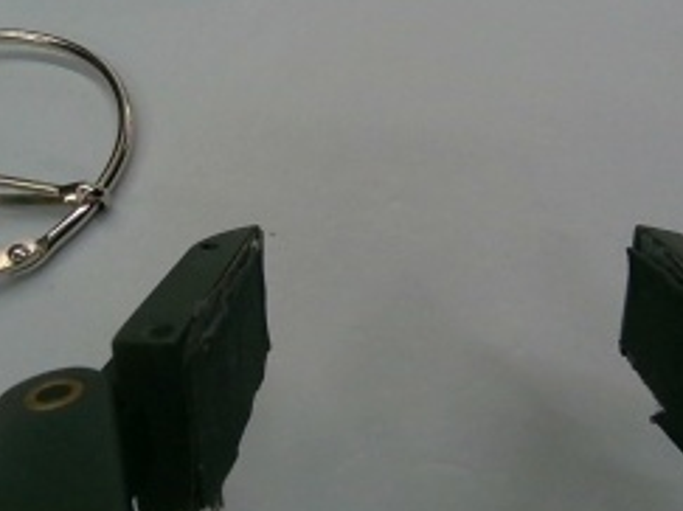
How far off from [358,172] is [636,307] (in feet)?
0.269

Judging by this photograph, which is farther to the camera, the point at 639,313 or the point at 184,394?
the point at 639,313

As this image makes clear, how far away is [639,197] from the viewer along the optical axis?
5.74 inches

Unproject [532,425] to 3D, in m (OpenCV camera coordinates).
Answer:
(0.038, 0.034, 0.119)

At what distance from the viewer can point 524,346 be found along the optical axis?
0.127m

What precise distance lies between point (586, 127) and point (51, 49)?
15.3cm

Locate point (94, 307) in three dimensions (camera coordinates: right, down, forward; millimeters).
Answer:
(-53, 11, 137)

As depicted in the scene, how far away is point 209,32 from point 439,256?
10.1 centimetres

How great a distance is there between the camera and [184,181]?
0.155m

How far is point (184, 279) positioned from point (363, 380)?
0.191 ft

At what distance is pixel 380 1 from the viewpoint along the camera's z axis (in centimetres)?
18.9

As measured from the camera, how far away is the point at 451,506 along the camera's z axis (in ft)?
0.369

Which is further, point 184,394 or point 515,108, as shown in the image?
point 515,108

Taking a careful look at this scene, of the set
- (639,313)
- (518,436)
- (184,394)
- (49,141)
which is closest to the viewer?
(184,394)

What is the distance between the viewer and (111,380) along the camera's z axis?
0.067 m

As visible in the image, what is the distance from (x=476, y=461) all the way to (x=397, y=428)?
0.053ft

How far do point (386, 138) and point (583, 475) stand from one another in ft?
0.302

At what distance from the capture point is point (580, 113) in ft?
0.528

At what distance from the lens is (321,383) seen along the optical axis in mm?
126

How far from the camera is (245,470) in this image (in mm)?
118

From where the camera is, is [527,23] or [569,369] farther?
[527,23]

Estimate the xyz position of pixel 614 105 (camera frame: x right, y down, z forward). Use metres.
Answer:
(0.076, -0.042, 0.162)

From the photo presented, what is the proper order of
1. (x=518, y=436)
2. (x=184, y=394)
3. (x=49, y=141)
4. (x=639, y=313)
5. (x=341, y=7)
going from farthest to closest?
1. (x=341, y=7)
2. (x=49, y=141)
3. (x=518, y=436)
4. (x=639, y=313)
5. (x=184, y=394)
